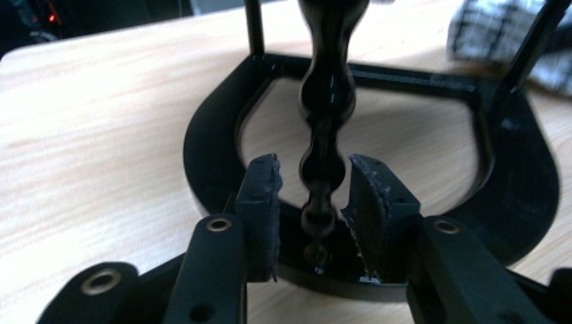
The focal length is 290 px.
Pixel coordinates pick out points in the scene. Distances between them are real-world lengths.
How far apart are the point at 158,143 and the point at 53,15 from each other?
1.607 m

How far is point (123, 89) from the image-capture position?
0.306 meters

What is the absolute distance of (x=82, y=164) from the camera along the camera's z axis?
0.226 meters

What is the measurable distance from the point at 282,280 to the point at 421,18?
43.5 cm

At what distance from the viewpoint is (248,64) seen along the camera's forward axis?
312mm

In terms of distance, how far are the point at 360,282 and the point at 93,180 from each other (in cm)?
19.8

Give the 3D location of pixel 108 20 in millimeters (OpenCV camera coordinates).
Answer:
(-818, -651, 1337)

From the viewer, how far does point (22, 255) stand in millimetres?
172

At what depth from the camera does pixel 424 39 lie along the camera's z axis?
37.2 cm

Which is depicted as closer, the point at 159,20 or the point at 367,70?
the point at 367,70

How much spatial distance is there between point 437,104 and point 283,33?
23.2cm

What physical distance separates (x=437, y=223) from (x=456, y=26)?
30.1cm

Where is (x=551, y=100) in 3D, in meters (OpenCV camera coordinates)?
(0.243, -0.057, 0.266)

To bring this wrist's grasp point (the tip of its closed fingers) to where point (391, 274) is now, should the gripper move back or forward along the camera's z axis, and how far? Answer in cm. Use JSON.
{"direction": "back", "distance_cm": 3.4}

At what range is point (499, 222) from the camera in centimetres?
16.3

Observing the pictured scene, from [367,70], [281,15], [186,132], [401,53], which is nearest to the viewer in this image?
[186,132]

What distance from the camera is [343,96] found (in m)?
0.072

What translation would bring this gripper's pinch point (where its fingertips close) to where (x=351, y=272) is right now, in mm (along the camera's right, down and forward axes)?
(19, 41, 17)

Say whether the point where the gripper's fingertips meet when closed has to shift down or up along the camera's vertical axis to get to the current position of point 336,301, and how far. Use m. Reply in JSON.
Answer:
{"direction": "down", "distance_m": 0.064}

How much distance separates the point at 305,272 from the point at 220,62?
0.281m

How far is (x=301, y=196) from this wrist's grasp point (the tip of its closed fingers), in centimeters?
8.4

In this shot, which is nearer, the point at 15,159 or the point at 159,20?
the point at 15,159

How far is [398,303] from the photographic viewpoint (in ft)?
0.471

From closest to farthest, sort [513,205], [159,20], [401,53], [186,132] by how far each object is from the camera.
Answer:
[513,205], [186,132], [401,53], [159,20]

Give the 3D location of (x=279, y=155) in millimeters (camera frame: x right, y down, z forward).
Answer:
(-5, -5, 226)

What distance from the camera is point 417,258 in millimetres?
72

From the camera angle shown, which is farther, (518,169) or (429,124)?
(429,124)
